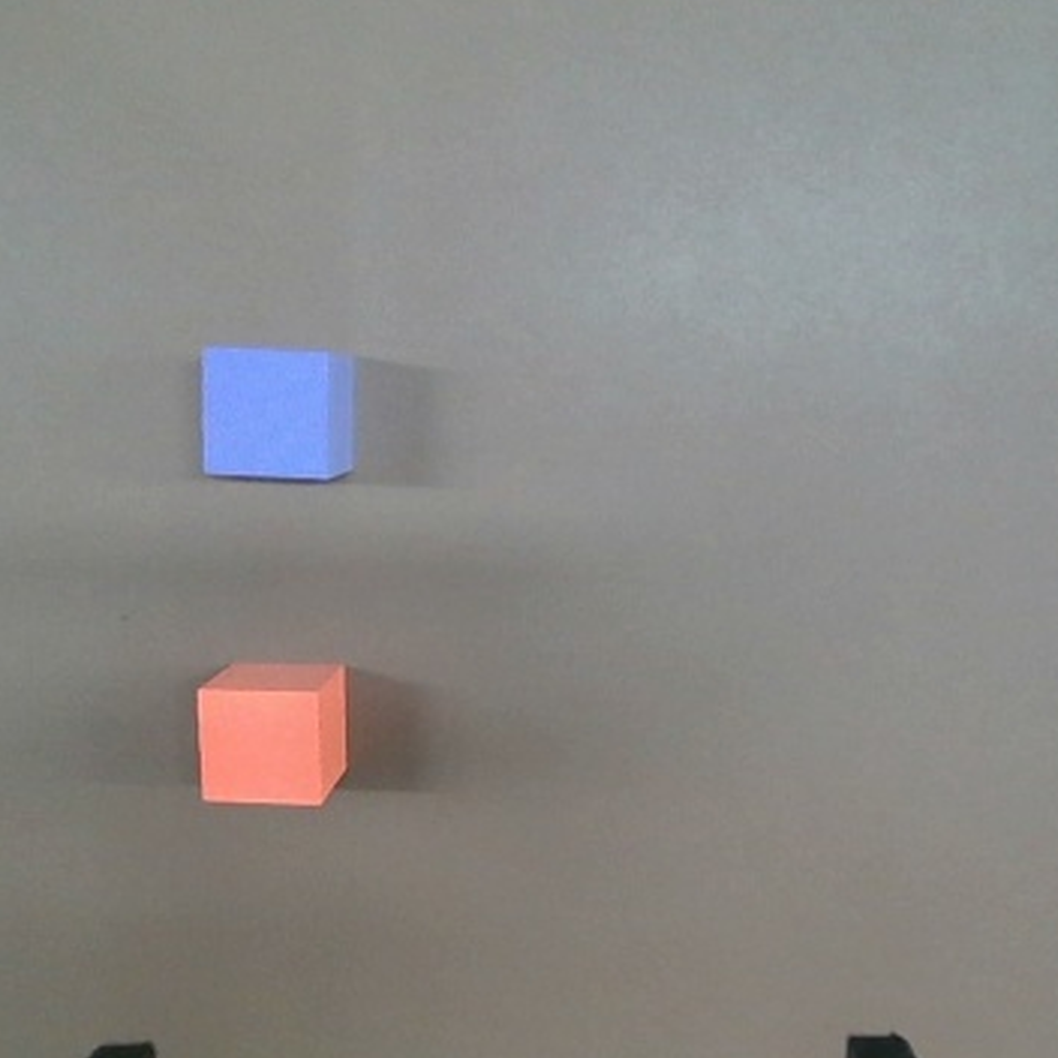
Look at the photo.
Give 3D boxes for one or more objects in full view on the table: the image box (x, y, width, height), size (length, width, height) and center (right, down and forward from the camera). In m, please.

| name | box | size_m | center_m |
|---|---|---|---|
| blue cube | [201, 346, 154, 135] | [0.070, 0.061, 0.060] | [-0.119, -0.058, 0.596] |
| orange cube | [198, 664, 151, 142] | [0.071, 0.064, 0.061] | [-0.130, 0.102, 0.618] |

